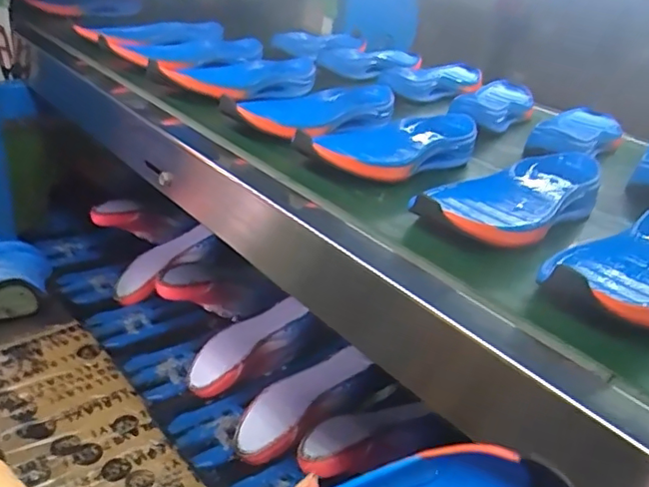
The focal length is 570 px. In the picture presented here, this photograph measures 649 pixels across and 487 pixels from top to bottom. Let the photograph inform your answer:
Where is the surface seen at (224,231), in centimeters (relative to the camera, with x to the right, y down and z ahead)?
(-10.3, -1.3, 58.1)

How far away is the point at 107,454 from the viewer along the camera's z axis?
69.9cm

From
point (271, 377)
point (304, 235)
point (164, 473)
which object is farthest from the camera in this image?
point (271, 377)

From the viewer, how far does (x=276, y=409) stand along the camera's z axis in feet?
2.590

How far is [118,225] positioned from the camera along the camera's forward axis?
1102 millimetres

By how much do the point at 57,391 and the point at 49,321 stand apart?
6.08 inches

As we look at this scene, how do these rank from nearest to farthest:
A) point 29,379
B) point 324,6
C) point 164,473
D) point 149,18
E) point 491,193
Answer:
point 491,193 < point 164,473 < point 29,379 < point 149,18 < point 324,6

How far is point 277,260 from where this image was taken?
0.524 meters

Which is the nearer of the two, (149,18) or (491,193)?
(491,193)

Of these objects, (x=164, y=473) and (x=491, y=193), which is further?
(x=164, y=473)

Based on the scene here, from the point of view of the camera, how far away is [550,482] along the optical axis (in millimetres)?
220

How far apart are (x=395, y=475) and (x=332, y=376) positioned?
22.49 inches

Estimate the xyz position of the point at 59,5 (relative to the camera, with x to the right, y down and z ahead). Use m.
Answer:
(-0.524, -0.470, 1.118)

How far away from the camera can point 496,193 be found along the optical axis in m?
0.559

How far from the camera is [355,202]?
0.554m

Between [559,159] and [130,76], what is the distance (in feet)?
1.914

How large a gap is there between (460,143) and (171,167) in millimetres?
337

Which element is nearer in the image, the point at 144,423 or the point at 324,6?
the point at 144,423

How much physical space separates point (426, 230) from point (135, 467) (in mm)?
461

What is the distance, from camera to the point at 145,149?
0.682 meters

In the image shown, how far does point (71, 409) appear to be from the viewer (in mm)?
753

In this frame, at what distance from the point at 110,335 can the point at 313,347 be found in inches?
13.15

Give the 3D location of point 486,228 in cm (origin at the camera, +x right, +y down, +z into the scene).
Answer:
(13.8, -1.3, 48.3)
